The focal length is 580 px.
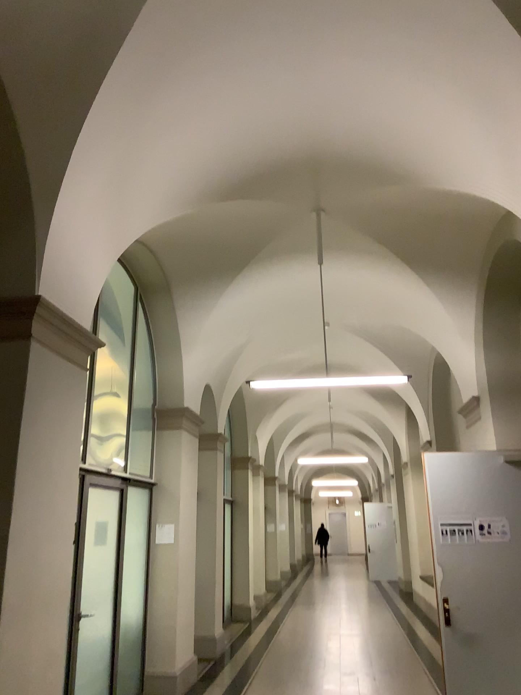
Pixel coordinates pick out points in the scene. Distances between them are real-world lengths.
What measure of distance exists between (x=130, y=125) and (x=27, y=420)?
79.0 inches

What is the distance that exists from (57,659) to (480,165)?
4.30 m

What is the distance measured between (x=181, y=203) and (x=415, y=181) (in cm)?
199

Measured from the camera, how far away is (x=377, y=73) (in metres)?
3.90

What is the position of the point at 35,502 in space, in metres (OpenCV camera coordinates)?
(-1.36, 0.98, 3.51)

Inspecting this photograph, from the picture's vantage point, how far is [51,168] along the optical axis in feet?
11.6

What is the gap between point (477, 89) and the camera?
3.63 metres

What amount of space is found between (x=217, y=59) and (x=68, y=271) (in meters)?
1.70

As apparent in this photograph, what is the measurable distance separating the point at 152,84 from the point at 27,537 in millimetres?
2873

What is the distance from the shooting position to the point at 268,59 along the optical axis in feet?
12.6

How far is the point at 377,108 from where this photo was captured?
4.21m

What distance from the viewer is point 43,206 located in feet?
11.7

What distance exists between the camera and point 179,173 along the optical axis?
4539 mm

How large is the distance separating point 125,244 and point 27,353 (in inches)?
61.6

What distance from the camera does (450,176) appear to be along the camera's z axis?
14.8ft

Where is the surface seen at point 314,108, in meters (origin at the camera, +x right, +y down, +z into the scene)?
(0.42, -1.73, 4.33)

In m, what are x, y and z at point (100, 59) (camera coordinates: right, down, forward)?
(-0.92, -1.63, 3.36)

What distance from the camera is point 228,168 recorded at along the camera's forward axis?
482 centimetres
